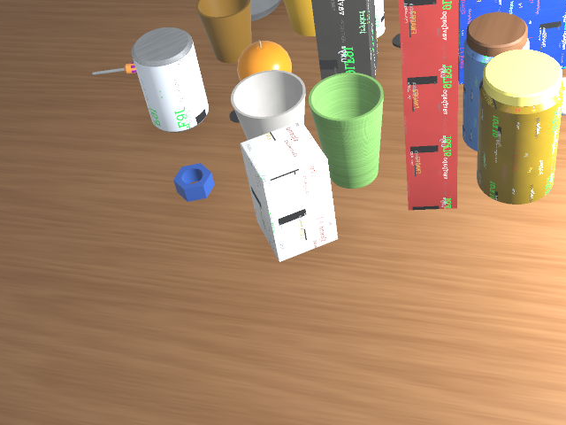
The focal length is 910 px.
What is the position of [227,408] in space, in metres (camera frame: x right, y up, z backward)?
(-0.051, -0.182, -0.845)

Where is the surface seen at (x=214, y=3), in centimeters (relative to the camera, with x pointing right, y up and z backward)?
(-9.1, 27.6, -120.2)

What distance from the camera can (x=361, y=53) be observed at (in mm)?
1074

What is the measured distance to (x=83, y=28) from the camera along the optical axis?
4.319 feet

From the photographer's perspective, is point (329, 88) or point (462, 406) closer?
point (462, 406)

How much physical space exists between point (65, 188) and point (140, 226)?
125 mm

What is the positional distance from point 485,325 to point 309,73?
44.3 centimetres

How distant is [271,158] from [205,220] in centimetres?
15.4

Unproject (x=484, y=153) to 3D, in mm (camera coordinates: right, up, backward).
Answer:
(206, 60, -943)

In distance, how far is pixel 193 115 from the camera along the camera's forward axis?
1.113 m

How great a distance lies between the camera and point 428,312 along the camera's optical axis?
89.1 cm

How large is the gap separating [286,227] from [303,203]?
0.110 ft

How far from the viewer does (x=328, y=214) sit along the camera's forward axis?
36.99 inches

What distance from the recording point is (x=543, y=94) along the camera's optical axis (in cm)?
86.5

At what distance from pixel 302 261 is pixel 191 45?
29.9cm

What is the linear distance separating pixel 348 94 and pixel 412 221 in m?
0.156

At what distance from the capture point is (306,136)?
0.912 m

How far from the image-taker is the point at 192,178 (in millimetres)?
1058

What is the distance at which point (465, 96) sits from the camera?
992 mm

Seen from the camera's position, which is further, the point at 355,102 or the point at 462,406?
the point at 355,102
